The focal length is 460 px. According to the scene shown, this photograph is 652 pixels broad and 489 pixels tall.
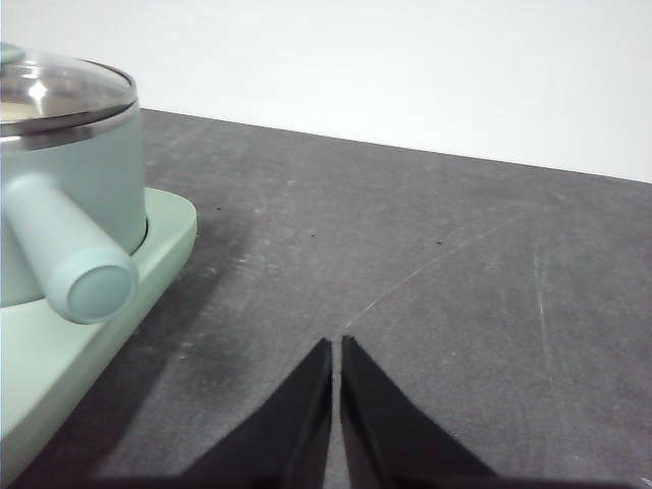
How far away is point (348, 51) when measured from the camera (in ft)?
2.187

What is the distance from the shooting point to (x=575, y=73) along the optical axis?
638mm

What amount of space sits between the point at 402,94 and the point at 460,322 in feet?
1.420

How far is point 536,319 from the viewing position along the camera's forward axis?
370mm

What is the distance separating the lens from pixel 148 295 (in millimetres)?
277

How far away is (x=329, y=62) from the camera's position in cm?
67.7

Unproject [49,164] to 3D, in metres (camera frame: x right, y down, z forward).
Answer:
(-0.131, -0.036, 0.213)

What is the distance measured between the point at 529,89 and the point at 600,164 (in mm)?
162

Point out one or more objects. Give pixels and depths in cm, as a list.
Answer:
- steamer [61,173]: 21.9 cm

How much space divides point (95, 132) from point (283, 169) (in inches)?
14.23

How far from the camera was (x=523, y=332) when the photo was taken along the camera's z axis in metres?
0.354

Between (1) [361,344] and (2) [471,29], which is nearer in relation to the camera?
(1) [361,344]

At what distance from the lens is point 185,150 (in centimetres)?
60.0

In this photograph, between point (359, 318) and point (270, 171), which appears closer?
point (359, 318)

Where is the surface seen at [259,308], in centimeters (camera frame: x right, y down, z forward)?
(-5.6, 4.9, 34.2)

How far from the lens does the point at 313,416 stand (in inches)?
3.34

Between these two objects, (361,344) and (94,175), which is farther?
(361,344)

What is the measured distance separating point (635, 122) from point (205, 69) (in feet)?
2.079
